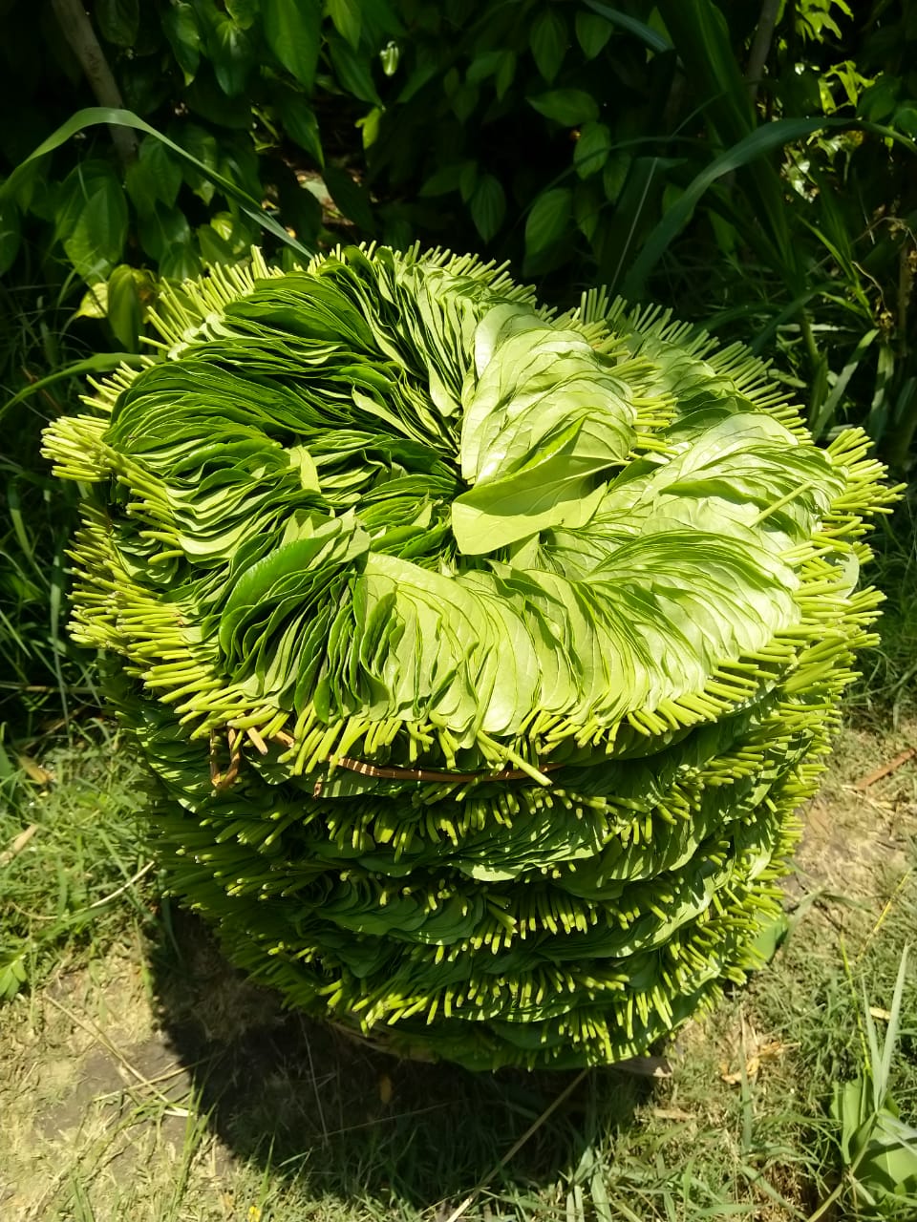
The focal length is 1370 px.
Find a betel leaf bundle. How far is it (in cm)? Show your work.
Location: (468, 644)
Opposite edges: (205, 278), (719, 986)
Span in the image = √((719 - 205)² + (986 - 278)²) = 875 px
Actual span ≈ 46.0 cm
Distance = focal length × actual span / span in the image = 1370 × 46.0 / 875 = 72.0 cm
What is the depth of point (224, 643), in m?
0.669
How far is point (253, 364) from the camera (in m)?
0.759
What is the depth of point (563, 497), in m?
0.740
